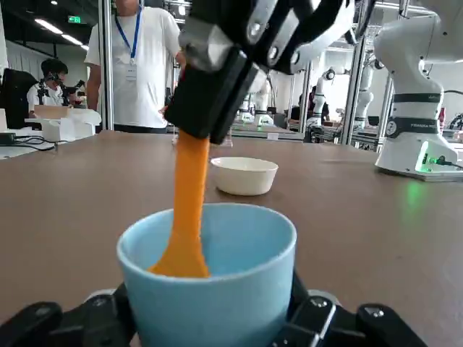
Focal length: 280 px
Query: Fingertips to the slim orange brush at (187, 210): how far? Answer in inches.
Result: About 2.2 in
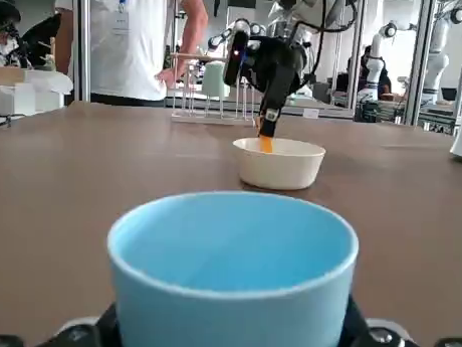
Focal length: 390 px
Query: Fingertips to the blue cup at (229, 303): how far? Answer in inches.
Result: About 3.0 in
